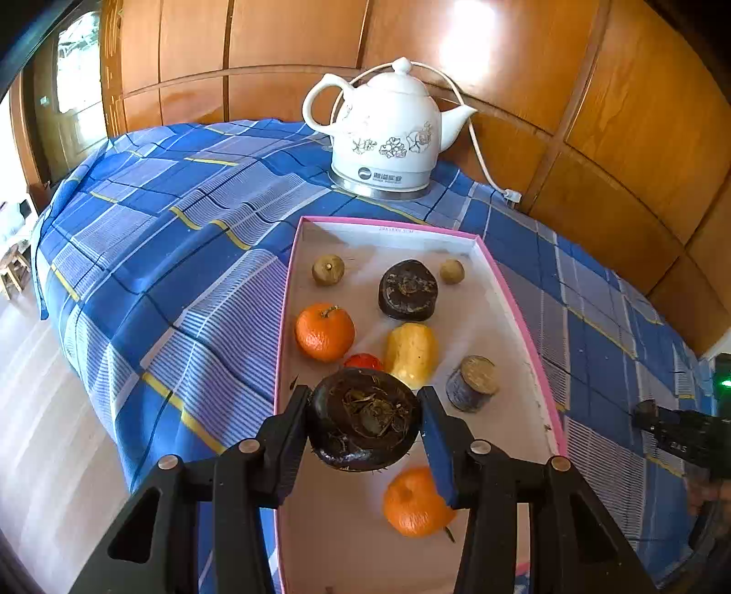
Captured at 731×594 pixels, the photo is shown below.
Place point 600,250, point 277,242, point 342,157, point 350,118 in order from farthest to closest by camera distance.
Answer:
point 600,250 > point 342,157 > point 350,118 > point 277,242

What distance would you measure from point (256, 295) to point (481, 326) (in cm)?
19.3

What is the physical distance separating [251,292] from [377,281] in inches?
4.29

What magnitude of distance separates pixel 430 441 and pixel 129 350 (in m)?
0.21

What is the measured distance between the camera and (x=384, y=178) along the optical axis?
1.079ft

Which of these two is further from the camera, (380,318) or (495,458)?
(380,318)

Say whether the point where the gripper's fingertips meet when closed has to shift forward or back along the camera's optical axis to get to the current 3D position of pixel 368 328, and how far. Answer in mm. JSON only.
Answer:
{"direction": "forward", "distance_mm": 86}

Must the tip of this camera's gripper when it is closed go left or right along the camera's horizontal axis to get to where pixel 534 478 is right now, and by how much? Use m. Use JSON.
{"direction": "right", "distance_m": 0.051}

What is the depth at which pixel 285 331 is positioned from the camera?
0.18 meters

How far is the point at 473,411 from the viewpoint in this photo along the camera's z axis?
0.18m

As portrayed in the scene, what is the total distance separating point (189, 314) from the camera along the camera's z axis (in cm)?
19.5

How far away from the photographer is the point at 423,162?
0.32 meters

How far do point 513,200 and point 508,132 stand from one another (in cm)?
12.8

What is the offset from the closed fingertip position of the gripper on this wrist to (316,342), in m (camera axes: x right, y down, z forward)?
(-0.028, -0.021, 0.040)

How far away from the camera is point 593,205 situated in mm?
362

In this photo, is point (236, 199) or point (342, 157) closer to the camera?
point (236, 199)

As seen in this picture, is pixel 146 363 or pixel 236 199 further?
pixel 236 199

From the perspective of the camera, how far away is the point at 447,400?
0.19m

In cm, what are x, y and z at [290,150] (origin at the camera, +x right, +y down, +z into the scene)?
(-12.0, -27.6, 39.0)

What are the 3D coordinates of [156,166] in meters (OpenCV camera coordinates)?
(-0.403, -0.296, 0.374)

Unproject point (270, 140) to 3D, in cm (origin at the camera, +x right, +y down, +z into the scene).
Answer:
(-18.6, -35.7, 45.6)

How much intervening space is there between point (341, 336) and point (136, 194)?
1.429 feet

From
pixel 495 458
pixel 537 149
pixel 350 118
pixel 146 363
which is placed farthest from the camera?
pixel 537 149

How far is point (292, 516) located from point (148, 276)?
0.24m

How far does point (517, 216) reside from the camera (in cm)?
41.0

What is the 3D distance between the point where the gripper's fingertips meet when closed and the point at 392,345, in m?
0.07

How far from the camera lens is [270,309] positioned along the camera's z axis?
21.2 centimetres
